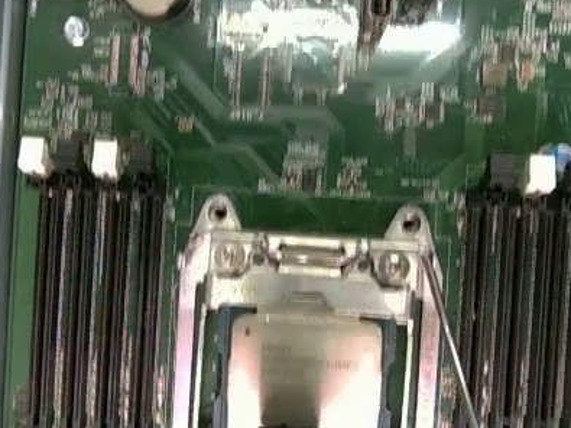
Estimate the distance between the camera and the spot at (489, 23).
around 0.169 m
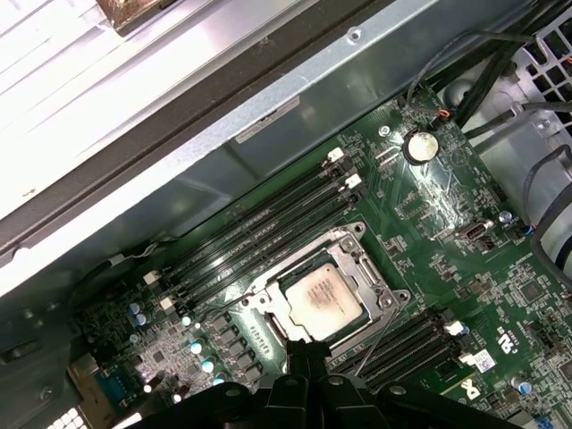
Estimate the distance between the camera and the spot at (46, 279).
around 0.162 m
